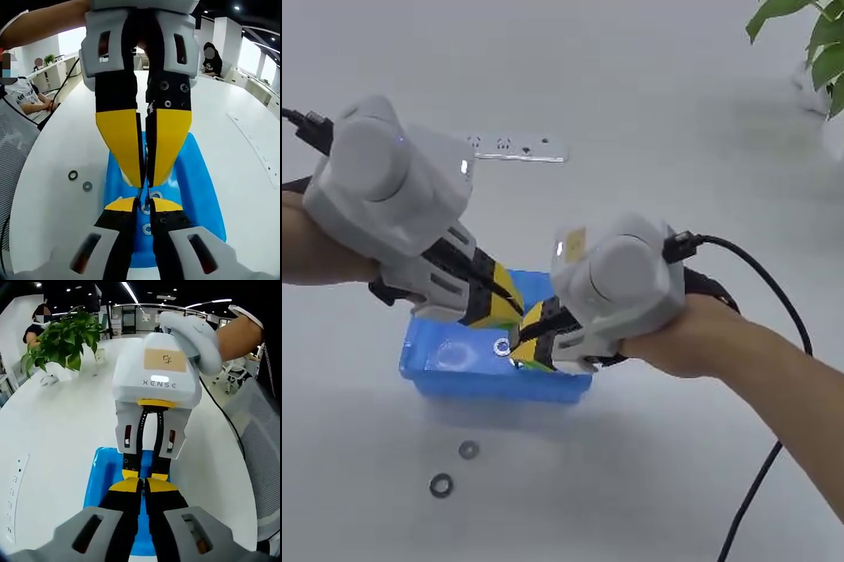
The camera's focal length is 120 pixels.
- distance from camera to the blue plastic container at (205, 204)?
- 119 mm
- How far from the camera would you say the surface at (143, 94) is?
- 389 mm
- which one closer to camera, the surface at (170, 119) or the surface at (217, 132)?
- The surface at (170, 119)
- I want to know how far the surface at (77, 135) is from the camera.
- 249 mm
- Could you check if the surface at (188, 127) is closer to the camera than 100 mm?
- Yes
- Please determine how far apart the surface at (143, 94) and the surface at (77, 135) are.
- 248 mm
